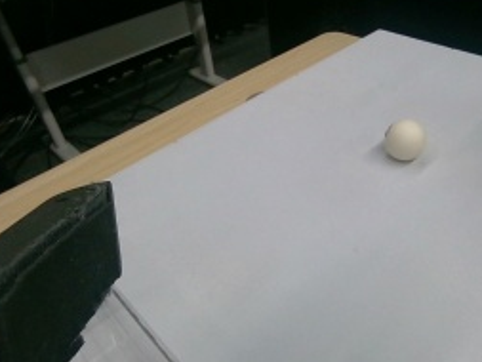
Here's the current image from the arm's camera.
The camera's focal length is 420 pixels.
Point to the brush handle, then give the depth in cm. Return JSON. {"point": null, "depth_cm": null}
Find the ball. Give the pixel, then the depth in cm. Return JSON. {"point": [402, 141], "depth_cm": 39.3}
